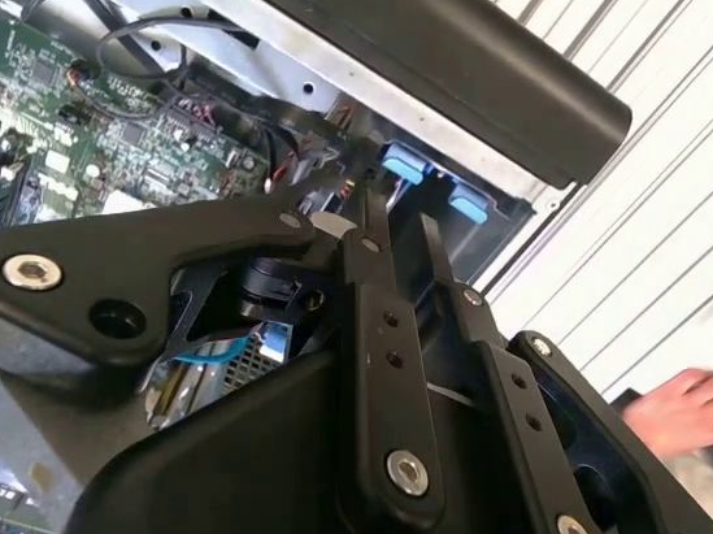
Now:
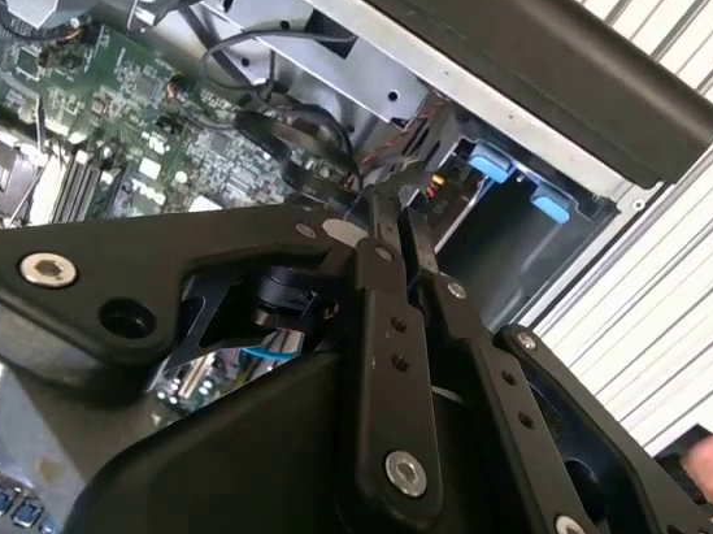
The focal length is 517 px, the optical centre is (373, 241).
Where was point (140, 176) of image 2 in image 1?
[48, 170]
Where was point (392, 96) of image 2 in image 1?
[308, 89]
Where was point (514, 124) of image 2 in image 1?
[426, 126]
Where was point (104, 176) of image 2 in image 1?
[4, 171]
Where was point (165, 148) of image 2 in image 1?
[73, 140]
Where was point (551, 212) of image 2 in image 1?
[469, 212]
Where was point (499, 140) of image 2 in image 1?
[412, 141]
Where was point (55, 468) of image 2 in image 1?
on the gripper
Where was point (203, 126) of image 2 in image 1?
[113, 116]
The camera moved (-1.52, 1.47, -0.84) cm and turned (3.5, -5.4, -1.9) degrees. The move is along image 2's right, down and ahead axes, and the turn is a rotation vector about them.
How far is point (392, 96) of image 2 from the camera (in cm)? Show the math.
In image 1: (308, 89)
Lens distortion: small
Corrected for the turn = (308, 89) rotated by (-3.5, 5.4, 1.9) degrees = (362, 122)
Parallax in x = 362 - 392 = -30 px
Pixels from centre = 362 - 373 = -11 px
Depth = (focal length * move right - pixels from centre * move ahead) / parallax = (517 * (-1.52) - (-11) * (-0.84)) / (-30) = (-785.84 - 9.24) / (-30) = -795.08 / (-30) = 26.5 cm
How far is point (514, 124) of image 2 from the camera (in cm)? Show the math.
In image 1: (426, 126)
Lens distortion: small
Corrected for the turn = (426, 126) rotated by (-3.5, 5.4, 1.9) degrees = (478, 160)
Parallax in x = 478 - 514 = -36 px
Pixels from centre = 478 - 373 = 105 px
Depth = (focal length * move right - pixels from centre * move ahead) / parallax = (517 * (-1.52) - 105 * (-0.84)) / (-36) = (-785.84 - (-88.2)) / (-36) = -697.64 / (-36) = 19.4 cm
